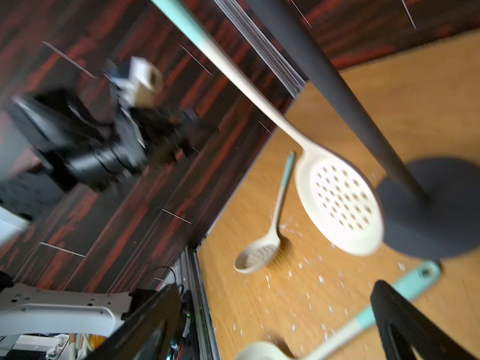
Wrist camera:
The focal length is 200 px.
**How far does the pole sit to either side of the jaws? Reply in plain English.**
To line the gripper up with the pole, it needs to move 5.2 cm to the right.

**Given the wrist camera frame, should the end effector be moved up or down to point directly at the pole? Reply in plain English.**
For the fingers to point right at the pole, the wrist-cam view says move up.

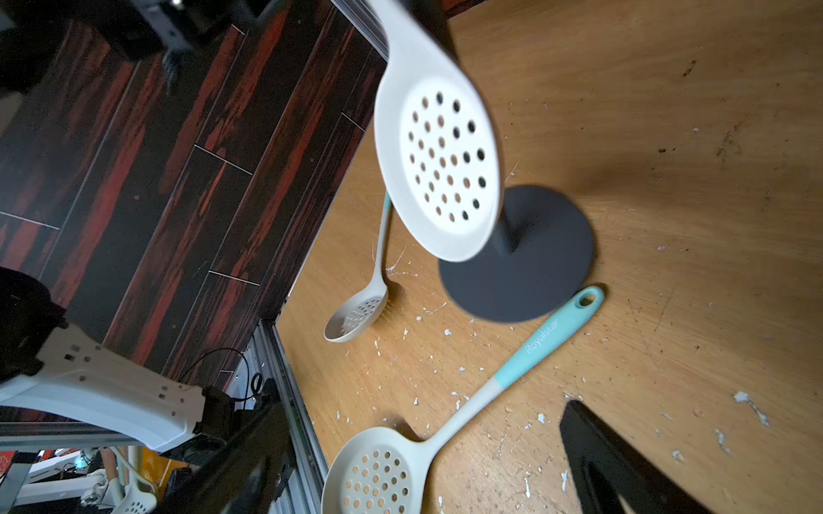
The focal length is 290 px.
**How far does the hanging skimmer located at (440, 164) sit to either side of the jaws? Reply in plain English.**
To line the gripper up with the hanging skimmer located at (440, 164), it needs to move 1.4 cm to the right.

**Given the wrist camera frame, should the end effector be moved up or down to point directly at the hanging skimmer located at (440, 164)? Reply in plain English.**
For the fingers to point right at the hanging skimmer located at (440, 164), the wrist-cam view says move up.

